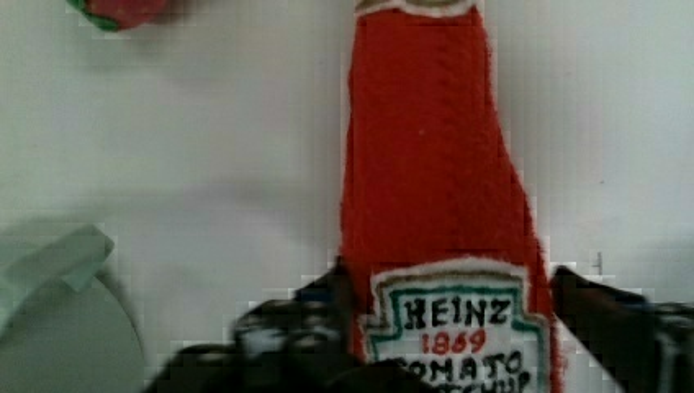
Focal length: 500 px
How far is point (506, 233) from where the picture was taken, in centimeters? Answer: 14.9 centimeters
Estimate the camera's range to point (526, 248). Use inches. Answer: 5.9 inches
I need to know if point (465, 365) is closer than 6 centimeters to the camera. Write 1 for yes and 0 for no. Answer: 0
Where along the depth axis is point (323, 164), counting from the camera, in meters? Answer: 0.198 meters
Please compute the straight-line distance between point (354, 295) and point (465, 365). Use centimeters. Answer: 3.8 centimeters
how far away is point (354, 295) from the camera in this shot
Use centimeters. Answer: 15.0 centimeters
